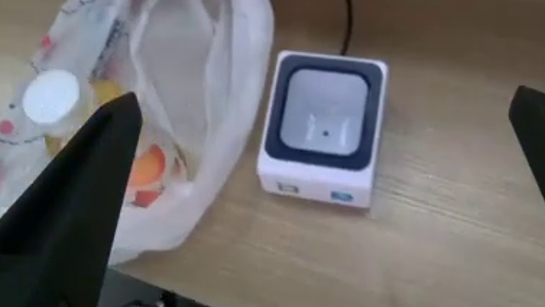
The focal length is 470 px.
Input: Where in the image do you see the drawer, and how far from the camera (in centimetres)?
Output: I don't see any drawer in this image.
Input: Please verify whether the lens is less than 11 centimeters from the bottle cap. Write 1 for yes and 0 for no.
Output: 0
Input: Give the pixel coordinates of the bag.
Output: column 172, row 31
Input: How far does the camera sit from pixel column 182, row 152? A rough figure will do.
Output: About 44 centimeters
Input: Camera-to-scanner range? A rough figure will do.
Output: About 37 centimeters
Input: Next, the distance between pixel column 430, row 109 and pixel column 230, row 36. A rough figure will do.
Output: About 20 centimeters
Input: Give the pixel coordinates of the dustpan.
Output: I can't see the dustpan here.
